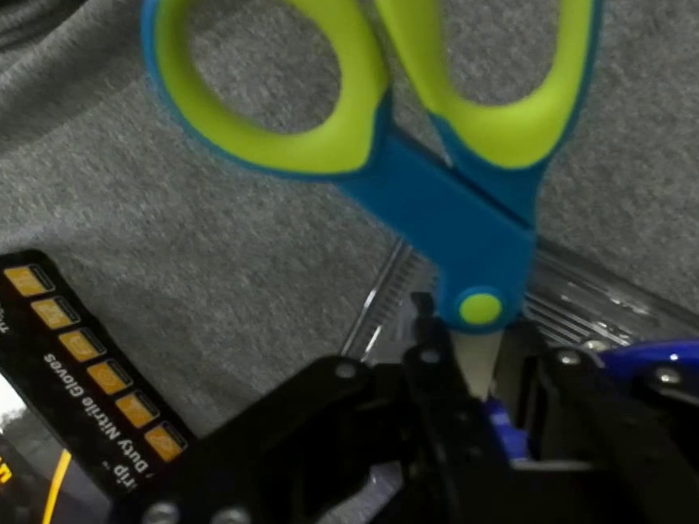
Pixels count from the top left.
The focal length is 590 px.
The distance between the camera and the black glove box at pixel (10, 404) comes out to 19.8 cm.
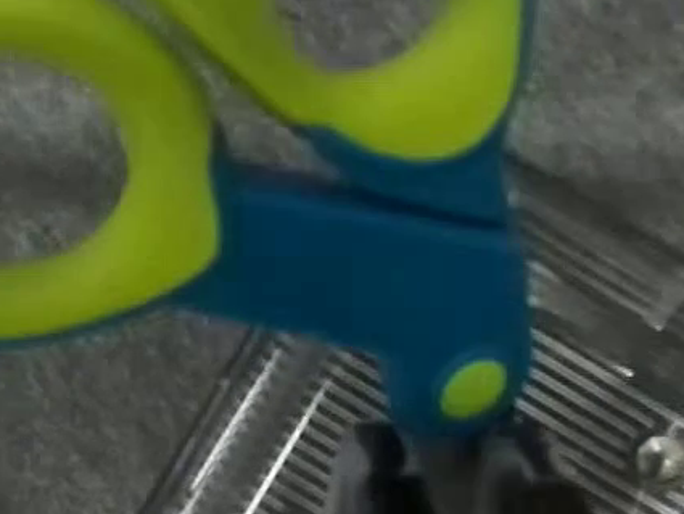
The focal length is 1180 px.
The distance between the camera and the surface at (161, 395) comes out to 23.0 cm.
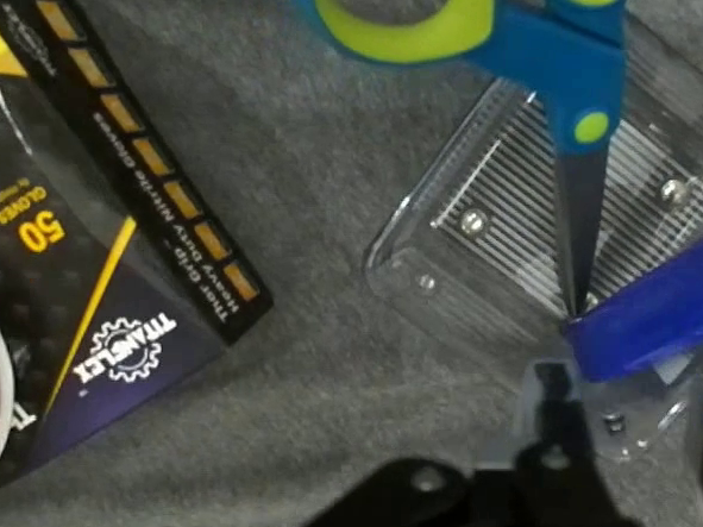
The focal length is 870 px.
The distance between the camera and the surface at (512, 275) comes out to 31.2 cm.
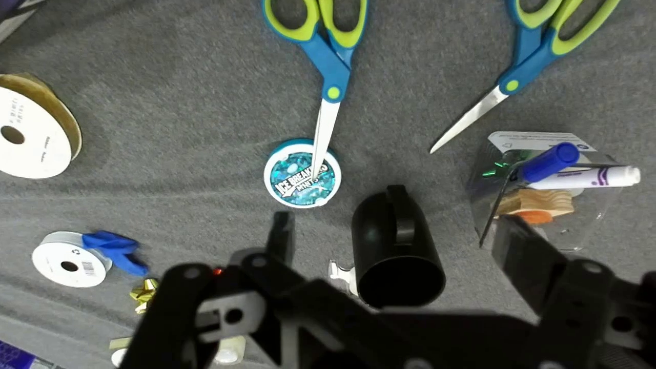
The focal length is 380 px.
The distance between the camera and the surface at (350, 339) comes out to 7.7 cm.
